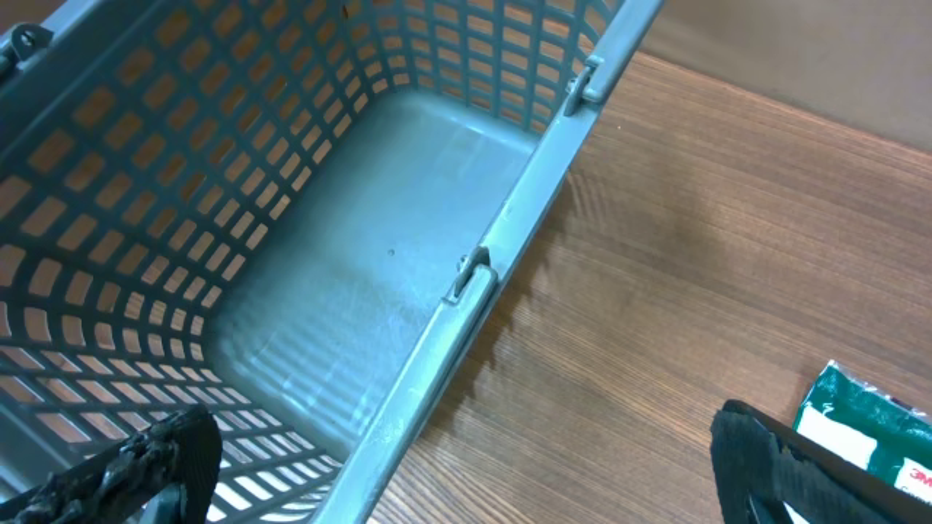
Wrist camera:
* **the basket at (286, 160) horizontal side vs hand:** left
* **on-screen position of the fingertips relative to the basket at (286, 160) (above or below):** below
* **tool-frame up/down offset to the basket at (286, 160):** down 0.037 metres
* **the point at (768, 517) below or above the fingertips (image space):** below
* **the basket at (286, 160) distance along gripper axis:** 0.374 metres
